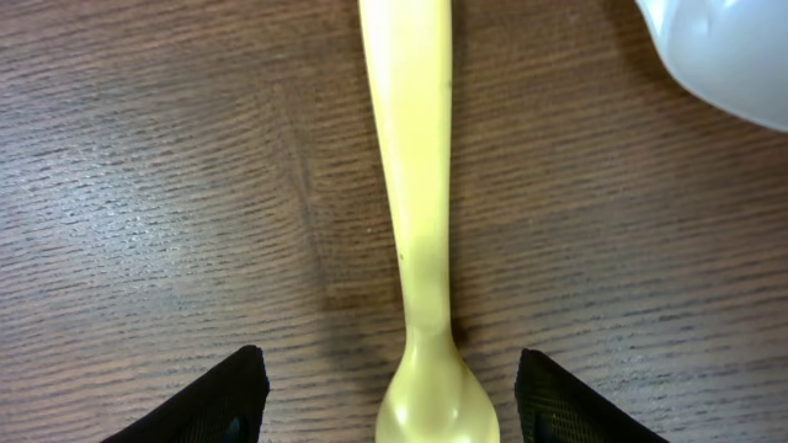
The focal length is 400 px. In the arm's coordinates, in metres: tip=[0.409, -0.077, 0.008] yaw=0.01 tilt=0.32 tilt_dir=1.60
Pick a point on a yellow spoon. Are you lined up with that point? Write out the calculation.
Yellow spoon: pixel (436, 407)
Spot straight below the gripper: (390, 335)
Offset right in the picture ≈ 0.012 m
Offset up in the picture ≈ -0.015 m
Picture right, in the arm's axes = (cos(yaw), sin(yaw)) = (cos(0.01), sin(0.01)) = (1.000, 0.010)
Picture up, in the arm's axes = (-sin(yaw), cos(yaw)) = (-0.010, 1.000)
Move = offset right * picture right + offset up * picture up = 0.012 * (1.000, 0.010) + (-0.015) * (-0.010, 1.000) = (0.012, -0.015) m
Goal = tip + move = (0.409, -0.077) + (0.012, -0.015) = (0.421, -0.092) m
Length of the move = sqrt(0.012^2 + (-0.015)^2) = 0.019 m
Lined up (within 0.02 m)? 0.019 < 0.02, so yes
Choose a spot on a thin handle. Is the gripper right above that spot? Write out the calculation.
Thin handle: pixel (406, 25)
Spot straight below the gripper: (390, 335)
Offset right in the picture ≈ 0.003 m
Offset up in the picture ≈ 0.079 m
Picture right, in the arm's axes = (cos(yaw), sin(yaw)) = (cos(0.01), sin(0.01)) = (1.000, 0.010)
Picture up, in the arm's axes = (-sin(yaw), cos(yaw)) = (-0.010, 1.000)
Move = offset right * picture right + offset up * picture up = 0.003 * (1.000, 0.010) + 0.079 * (-0.010, 1.000) = (0.002, 0.079) m
Goal = tip + move = (0.409, -0.077) + (0.002, 0.079) = (0.411, 0.002) m
Length of the move = sqrt(0.002^2 + 0.079^2) = 0.079 m
Lined up (within 0.02 m)? 0.079 >= 0.02, so no
